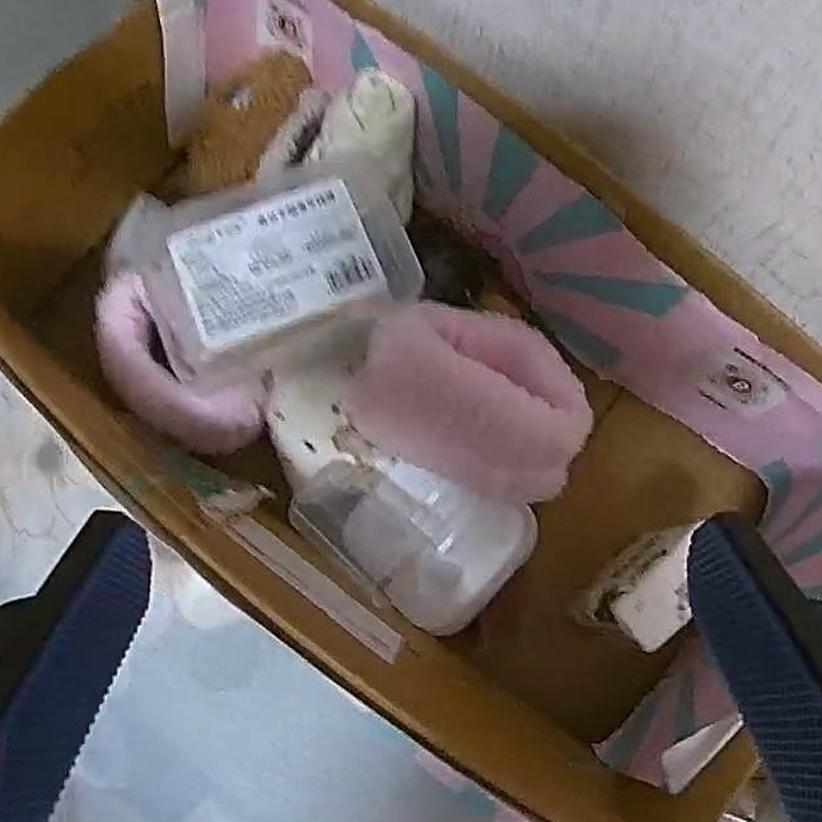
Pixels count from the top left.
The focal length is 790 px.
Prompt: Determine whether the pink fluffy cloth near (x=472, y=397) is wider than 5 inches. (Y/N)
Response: N

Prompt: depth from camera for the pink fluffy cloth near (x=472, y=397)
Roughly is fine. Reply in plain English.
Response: 8 inches from the camera.

